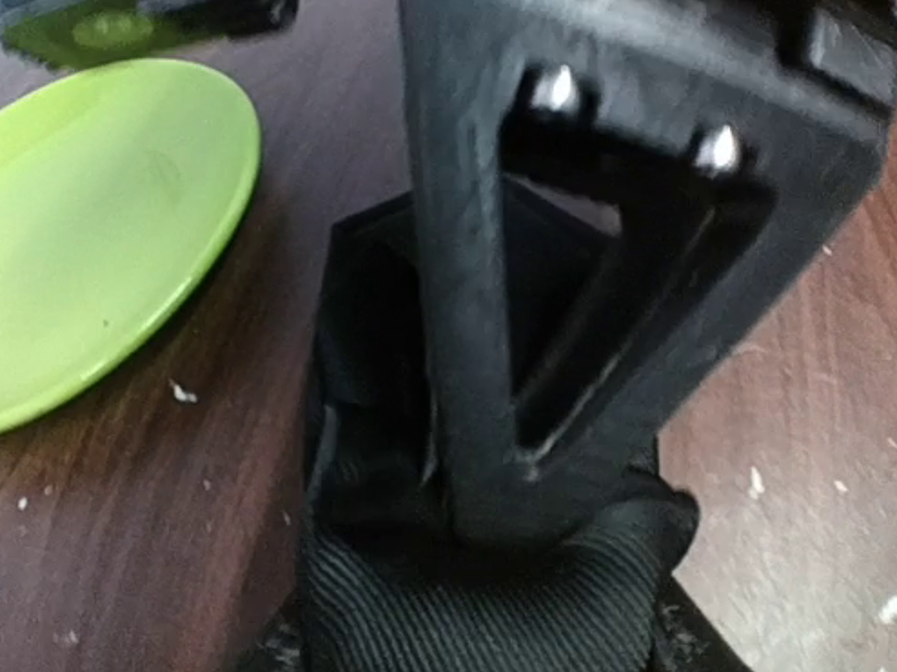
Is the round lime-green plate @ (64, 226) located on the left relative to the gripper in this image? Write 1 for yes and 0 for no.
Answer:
1
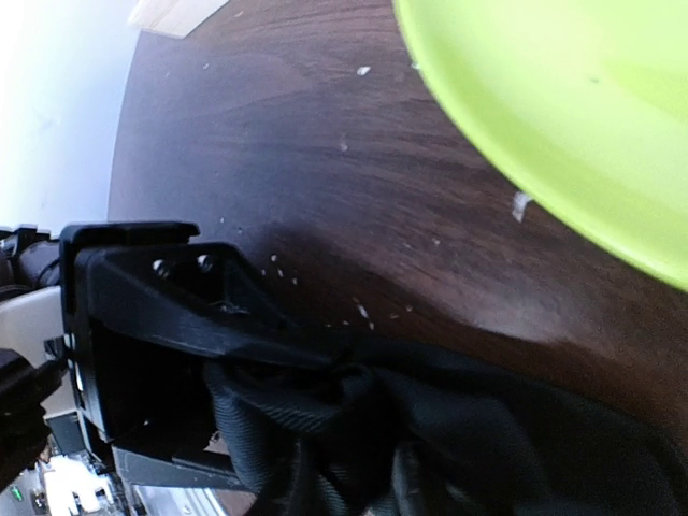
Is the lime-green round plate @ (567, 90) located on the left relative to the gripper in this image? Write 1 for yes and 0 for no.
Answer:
0
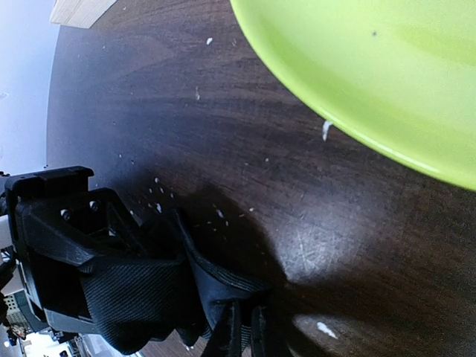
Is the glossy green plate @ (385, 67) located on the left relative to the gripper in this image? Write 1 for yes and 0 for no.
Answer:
0
